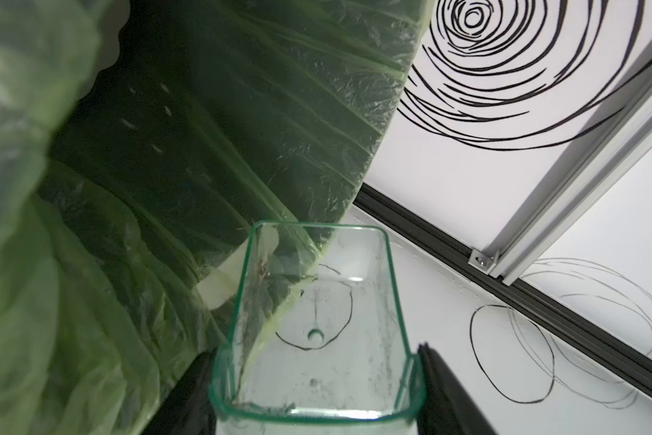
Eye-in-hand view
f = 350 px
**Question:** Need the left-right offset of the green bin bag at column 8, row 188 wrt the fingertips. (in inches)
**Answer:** Close to 1.5 inches left.

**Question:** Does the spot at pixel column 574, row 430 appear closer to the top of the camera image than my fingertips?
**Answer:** No.

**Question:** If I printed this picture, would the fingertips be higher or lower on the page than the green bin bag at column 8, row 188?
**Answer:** In the picture, the fingertips appear lower than the green bin bag at column 8, row 188.

